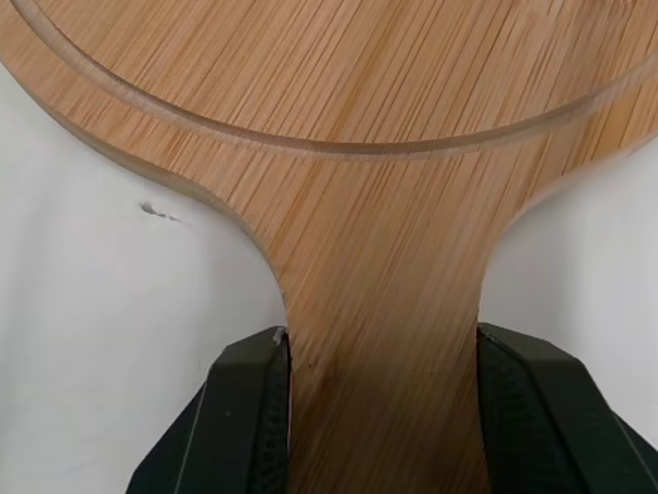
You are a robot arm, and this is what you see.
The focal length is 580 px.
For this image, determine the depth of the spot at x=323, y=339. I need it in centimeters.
approximately 9.4 cm
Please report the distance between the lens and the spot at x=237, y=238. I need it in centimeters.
approximately 12.1 cm
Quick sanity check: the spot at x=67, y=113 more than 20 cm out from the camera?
no
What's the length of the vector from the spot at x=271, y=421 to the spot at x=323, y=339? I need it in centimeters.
approximately 2.5 cm
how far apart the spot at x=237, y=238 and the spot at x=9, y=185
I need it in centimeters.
approximately 4.9 cm
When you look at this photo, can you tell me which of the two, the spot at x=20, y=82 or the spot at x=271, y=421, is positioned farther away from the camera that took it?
the spot at x=20, y=82
